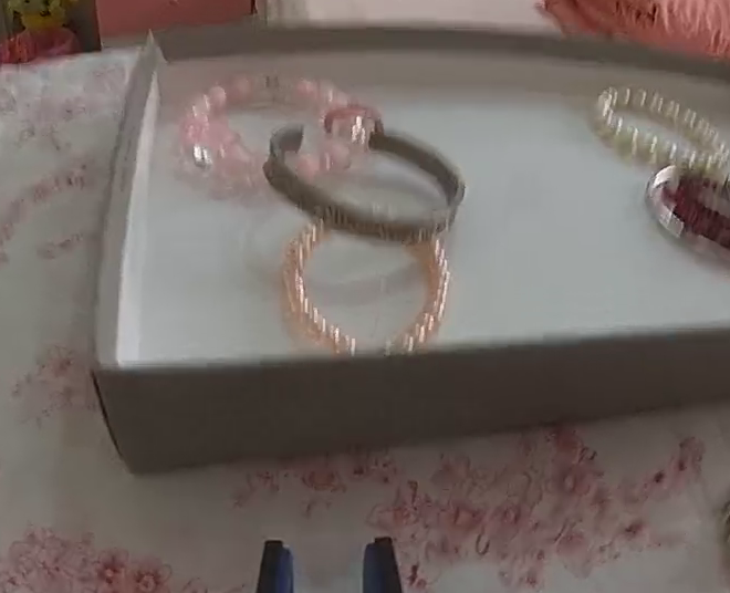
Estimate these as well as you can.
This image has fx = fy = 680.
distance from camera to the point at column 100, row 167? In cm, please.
It's roughly 25.4 centimetres from the lens.
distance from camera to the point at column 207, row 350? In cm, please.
It's roughly 17.9 centimetres from the lens.
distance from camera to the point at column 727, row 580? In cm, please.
It's roughly 13.7 centimetres from the lens.
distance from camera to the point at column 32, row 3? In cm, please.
It's roughly 171.0 centimetres from the lens.
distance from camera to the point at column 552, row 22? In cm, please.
It's roughly 140.1 centimetres from the lens.
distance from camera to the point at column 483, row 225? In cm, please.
It's roughly 23.3 centimetres from the lens.
